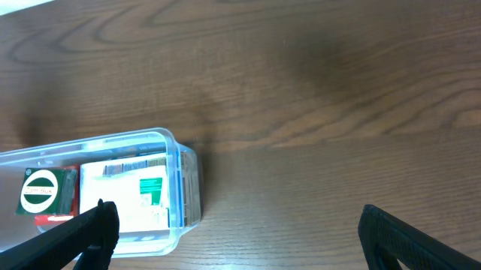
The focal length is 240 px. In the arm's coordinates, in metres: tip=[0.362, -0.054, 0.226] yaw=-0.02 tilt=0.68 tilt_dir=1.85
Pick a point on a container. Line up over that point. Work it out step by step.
Container: pixel (134, 143)
Spot straight below the gripper: (279, 198)
Offset right in the image ~ -0.171 m
Offset up in the image ~ 0.066 m
Image right, in the arm's axes = (cos(yaw), sin(yaw)) = (cos(-0.02), sin(-0.02)) = (1.000, -0.020)
Image up, in the arm's axes = (-sin(yaw), cos(yaw)) = (0.020, 1.000)
Move = offset right * image right + offset up * image up = -0.171 * (1.000, -0.020) + 0.066 * (0.020, 1.000) = (-0.170, 0.069) m
New position = tip + move = (0.362, -0.054) + (-0.170, 0.069) = (0.192, 0.015) m
Distance to move = sqrt((-0.170)**2 + 0.069**2) = 0.183 m
Lined up before moving (within 0.02 m)? 0.183 >= 0.02, so no
